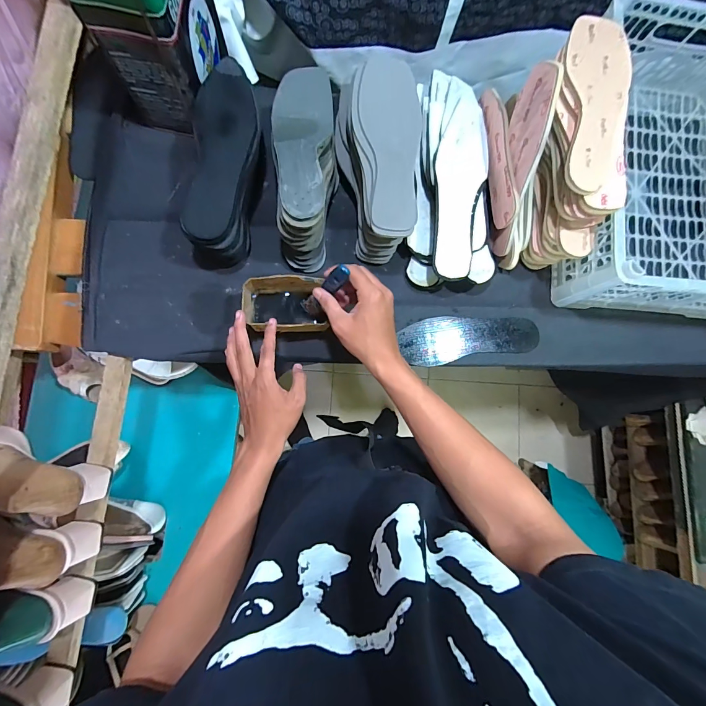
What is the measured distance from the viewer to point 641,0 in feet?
1.662

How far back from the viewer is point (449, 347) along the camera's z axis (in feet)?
1.882

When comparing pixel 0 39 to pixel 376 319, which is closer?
pixel 376 319

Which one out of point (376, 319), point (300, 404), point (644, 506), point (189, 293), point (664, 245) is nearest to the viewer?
point (376, 319)

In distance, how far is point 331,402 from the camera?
4.568ft

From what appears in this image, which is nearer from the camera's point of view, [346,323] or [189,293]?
[346,323]

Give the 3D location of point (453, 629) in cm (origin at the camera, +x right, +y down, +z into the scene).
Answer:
(6.1, 17.0, 21.3)

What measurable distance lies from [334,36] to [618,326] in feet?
2.384

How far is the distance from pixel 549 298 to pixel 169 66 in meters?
0.652

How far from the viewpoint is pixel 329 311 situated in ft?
1.437

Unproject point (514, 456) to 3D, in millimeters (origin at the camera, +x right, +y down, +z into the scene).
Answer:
(653, 418, 1402)

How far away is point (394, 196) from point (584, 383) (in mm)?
1036

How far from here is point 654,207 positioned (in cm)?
62.1

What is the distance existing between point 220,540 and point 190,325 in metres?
0.311

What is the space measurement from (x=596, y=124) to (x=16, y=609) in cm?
94.4

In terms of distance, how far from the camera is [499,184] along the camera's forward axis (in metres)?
0.528

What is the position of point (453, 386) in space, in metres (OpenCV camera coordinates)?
(0.410, 0.138, 1.418)

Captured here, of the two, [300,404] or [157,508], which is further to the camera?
[157,508]

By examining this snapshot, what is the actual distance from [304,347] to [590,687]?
0.461 metres

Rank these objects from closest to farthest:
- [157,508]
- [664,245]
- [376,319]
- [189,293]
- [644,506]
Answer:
[376,319] → [189,293] → [664,245] → [157,508] → [644,506]

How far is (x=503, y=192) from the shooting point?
0.518 m

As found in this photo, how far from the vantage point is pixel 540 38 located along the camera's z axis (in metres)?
0.730

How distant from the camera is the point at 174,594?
34.8cm
